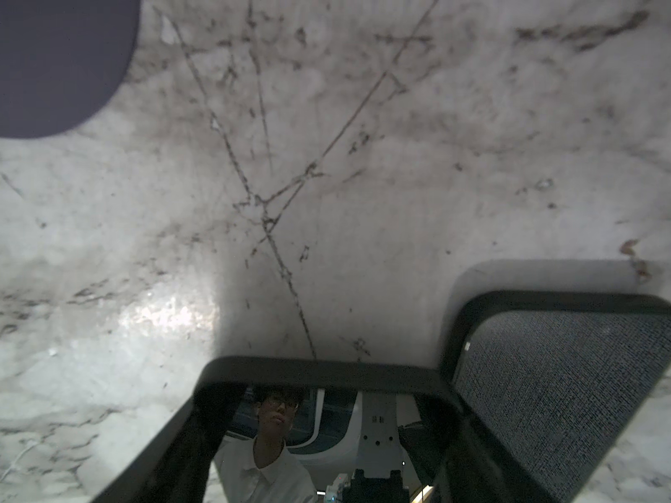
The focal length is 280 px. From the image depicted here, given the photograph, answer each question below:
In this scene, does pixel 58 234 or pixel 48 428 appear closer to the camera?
pixel 58 234

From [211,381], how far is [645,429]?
0.585ft

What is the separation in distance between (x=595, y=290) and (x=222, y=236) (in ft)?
0.392

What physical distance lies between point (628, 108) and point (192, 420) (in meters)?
0.136

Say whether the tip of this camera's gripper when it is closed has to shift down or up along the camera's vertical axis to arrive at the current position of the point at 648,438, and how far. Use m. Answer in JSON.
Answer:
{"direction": "down", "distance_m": 0.029}

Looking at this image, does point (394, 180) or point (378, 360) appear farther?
point (378, 360)

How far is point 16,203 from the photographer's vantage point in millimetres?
69

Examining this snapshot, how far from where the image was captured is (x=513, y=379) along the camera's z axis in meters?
0.097

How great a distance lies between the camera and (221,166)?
0.070 m

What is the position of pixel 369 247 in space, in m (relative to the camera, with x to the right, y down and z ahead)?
(0.010, -0.001, 0.083)

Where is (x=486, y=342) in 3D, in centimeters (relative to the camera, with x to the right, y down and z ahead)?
(4.5, 2.6, 8.9)

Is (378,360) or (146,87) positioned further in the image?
(378,360)

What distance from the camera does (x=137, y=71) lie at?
6.0 centimetres

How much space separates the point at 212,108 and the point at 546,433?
14.8cm

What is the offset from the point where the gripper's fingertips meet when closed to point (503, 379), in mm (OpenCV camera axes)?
(61, -8, 0)

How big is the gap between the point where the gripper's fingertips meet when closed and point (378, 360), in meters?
0.025

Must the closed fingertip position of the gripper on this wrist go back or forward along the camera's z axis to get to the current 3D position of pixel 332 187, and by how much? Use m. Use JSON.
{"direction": "back", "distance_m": 0.021}

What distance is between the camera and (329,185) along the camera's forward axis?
75 mm

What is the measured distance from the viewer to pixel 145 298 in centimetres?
8.3

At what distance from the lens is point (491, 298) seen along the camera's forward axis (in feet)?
0.294

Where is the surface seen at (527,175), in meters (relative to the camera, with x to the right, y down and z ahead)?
(0.052, -0.020, 0.079)

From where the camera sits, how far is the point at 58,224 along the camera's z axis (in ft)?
0.235

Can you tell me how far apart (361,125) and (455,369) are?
0.248 ft

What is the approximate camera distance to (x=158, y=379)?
0.314 feet

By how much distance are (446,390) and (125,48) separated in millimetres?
118
